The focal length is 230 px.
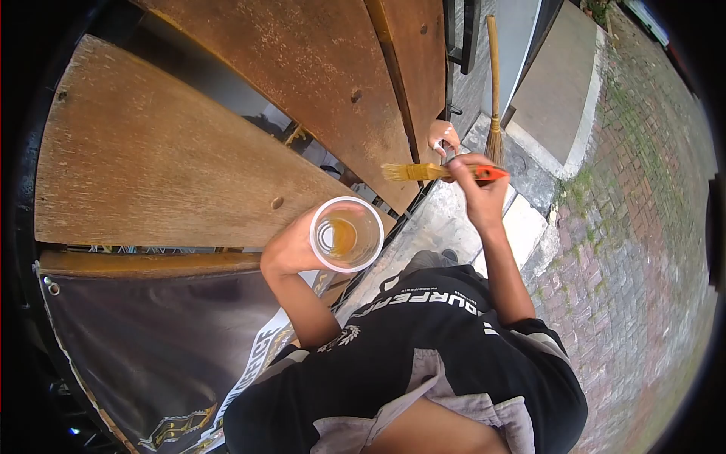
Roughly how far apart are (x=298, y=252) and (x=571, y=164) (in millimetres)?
1955

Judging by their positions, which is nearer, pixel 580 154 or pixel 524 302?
pixel 524 302

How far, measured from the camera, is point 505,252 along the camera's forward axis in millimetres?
295

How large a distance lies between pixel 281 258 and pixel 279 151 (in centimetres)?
13.6

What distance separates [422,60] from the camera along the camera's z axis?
0.304 m

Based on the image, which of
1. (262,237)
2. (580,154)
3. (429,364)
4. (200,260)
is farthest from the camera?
(580,154)

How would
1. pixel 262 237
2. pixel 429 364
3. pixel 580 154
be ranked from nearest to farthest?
1. pixel 429 364
2. pixel 262 237
3. pixel 580 154

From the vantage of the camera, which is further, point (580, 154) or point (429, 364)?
point (580, 154)

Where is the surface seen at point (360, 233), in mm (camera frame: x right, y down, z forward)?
(-13, 2, 334)

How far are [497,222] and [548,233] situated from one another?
4.844ft

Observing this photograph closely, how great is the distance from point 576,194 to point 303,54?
1.975 metres

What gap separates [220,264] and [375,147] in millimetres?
315

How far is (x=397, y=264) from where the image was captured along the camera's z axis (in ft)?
4.661

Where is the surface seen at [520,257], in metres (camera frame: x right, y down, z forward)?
(1.006, 0.164, 1.298)

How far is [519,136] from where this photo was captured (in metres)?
1.309

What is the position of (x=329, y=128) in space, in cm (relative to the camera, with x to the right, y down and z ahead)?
(-4.9, -12.7, 26.2)

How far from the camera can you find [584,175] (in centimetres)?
121.5

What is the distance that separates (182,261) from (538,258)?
1.758m

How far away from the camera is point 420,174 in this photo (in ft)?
1.030

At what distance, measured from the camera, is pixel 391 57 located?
0.258m

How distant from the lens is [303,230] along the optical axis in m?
0.290

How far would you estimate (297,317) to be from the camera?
1.122ft
